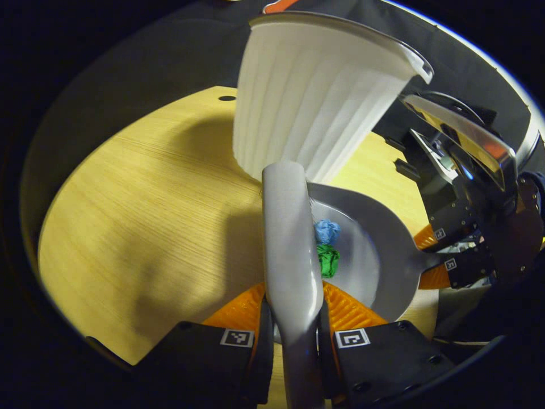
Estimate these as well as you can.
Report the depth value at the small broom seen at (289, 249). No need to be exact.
approximately 11 cm

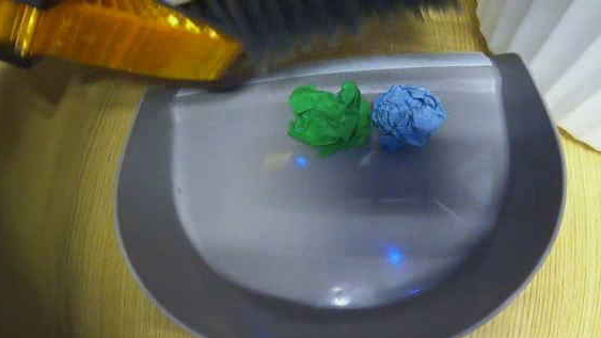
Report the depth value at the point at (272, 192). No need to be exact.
approximately 17 cm

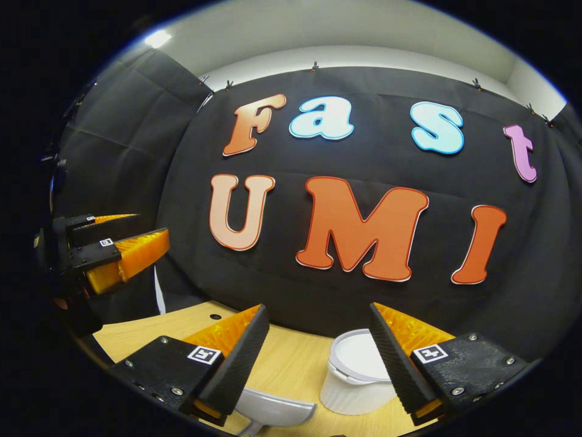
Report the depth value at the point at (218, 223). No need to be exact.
approximately 61 cm

